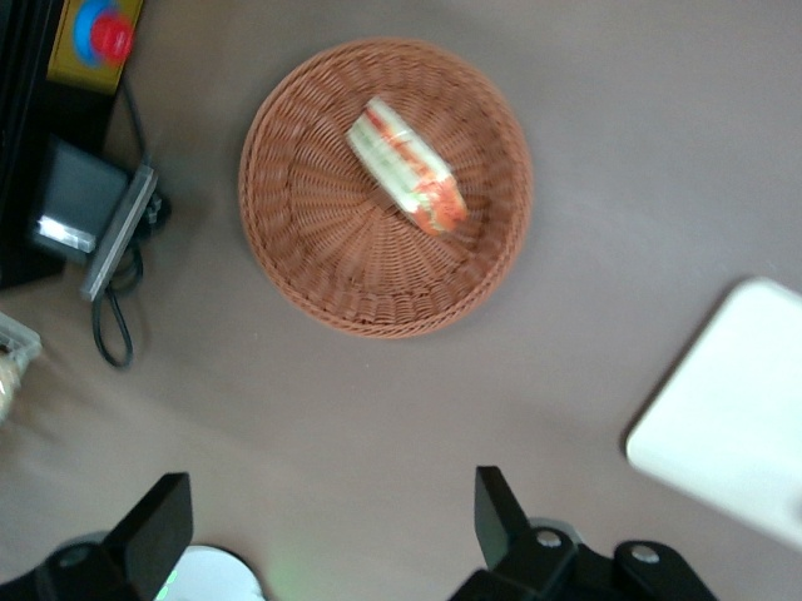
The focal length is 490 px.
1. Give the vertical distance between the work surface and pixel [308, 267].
2.2 cm
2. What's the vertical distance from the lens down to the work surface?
55.3 cm
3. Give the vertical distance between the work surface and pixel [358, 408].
0.0 cm
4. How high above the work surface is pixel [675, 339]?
0.0 cm
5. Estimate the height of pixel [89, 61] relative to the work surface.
8.8 cm
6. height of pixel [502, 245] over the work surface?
5.2 cm
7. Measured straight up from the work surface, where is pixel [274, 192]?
3.1 cm
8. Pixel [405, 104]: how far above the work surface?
1.5 cm
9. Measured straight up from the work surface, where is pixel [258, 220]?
4.8 cm
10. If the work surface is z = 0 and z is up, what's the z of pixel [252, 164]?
5.7 cm
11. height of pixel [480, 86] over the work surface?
5.6 cm
